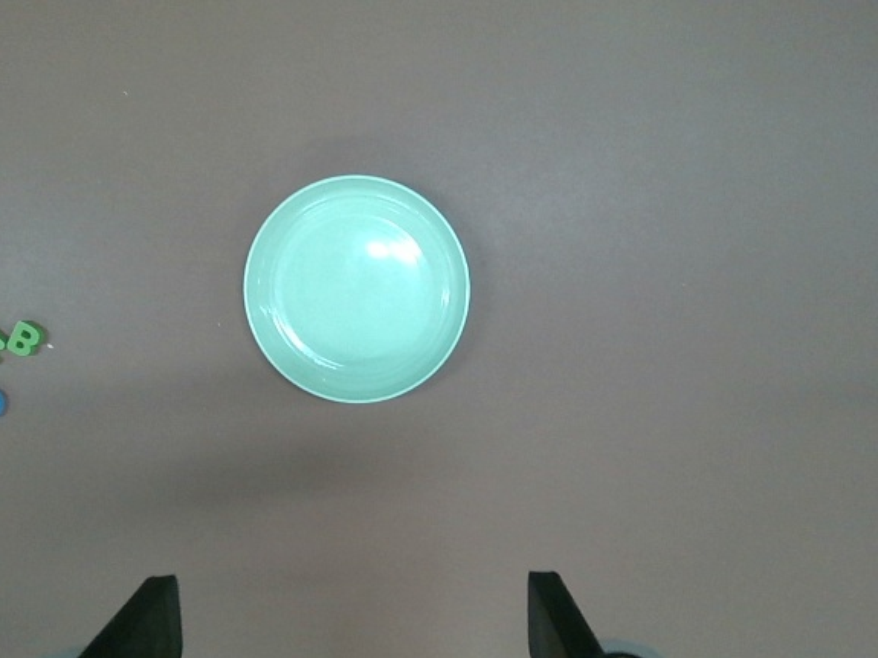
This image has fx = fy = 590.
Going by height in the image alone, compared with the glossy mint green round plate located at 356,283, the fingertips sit lower.
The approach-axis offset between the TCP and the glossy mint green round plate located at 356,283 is 15 inches.
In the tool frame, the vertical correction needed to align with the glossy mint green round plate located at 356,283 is 4 inches up.
